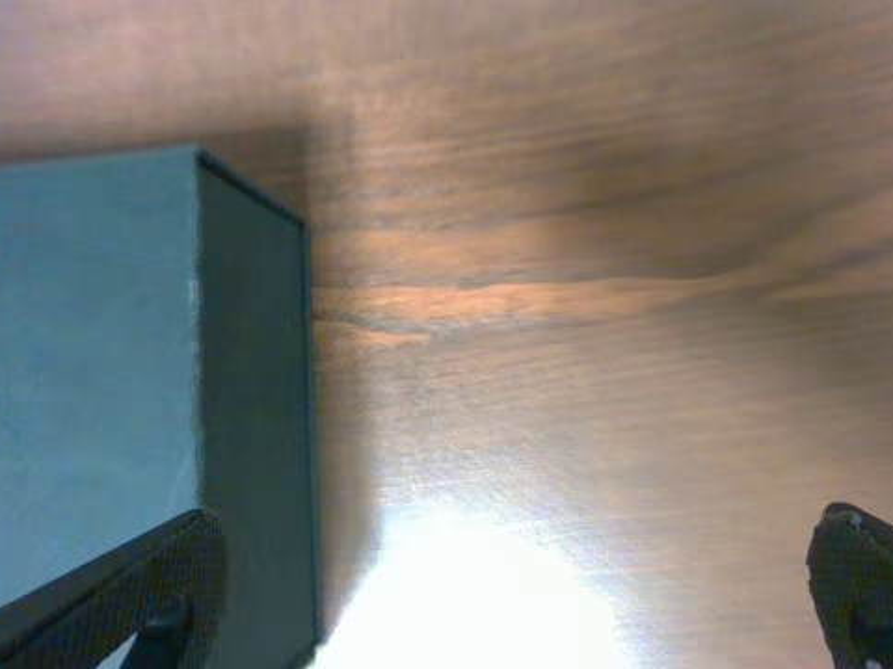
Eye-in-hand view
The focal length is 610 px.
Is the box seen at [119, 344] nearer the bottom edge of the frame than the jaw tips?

No

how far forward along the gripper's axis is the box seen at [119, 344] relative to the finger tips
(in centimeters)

9 cm

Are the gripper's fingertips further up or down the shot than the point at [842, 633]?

Up

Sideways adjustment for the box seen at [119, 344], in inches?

Left 5 in

